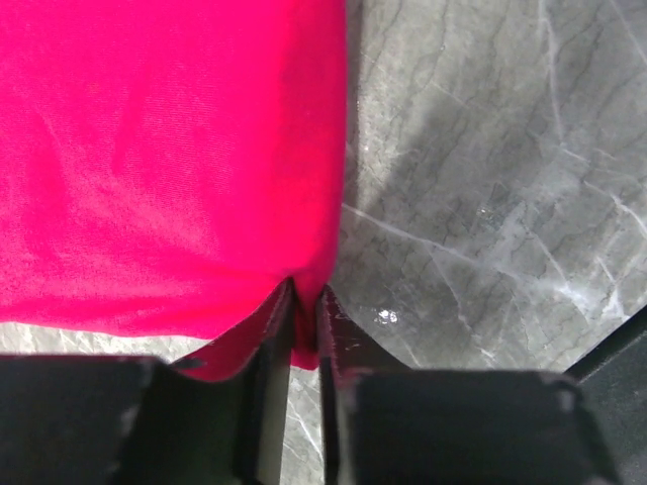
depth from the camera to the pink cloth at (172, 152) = 14.2 cm
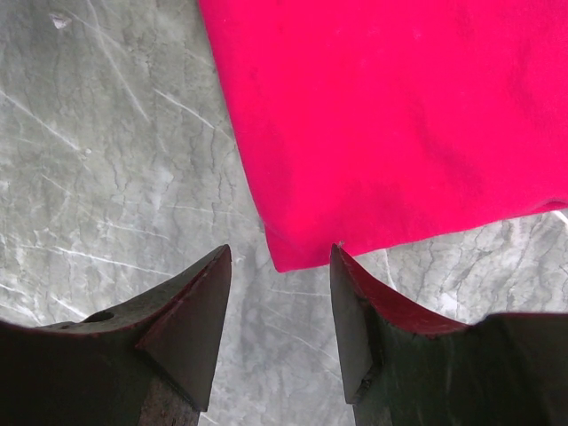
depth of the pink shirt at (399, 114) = 14.8 cm
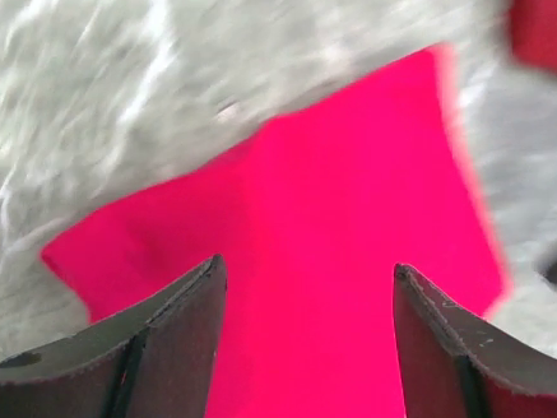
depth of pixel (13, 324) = 21.7 cm
